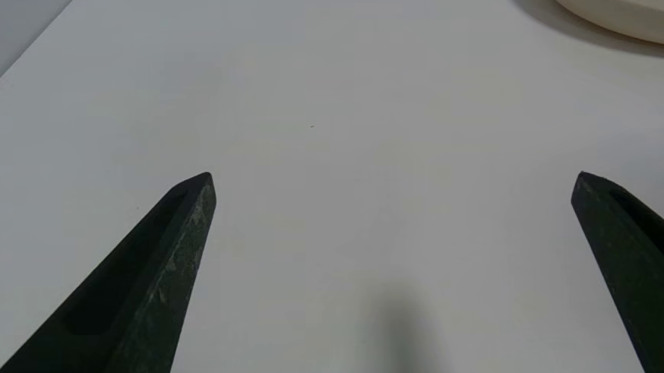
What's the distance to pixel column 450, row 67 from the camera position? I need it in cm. 37.7
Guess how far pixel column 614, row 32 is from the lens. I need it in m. 0.392
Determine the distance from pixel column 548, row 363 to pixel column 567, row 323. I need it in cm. 2.4
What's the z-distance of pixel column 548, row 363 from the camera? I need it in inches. 8.3
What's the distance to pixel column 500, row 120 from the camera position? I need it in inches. 13.0
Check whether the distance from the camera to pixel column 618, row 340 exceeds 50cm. No
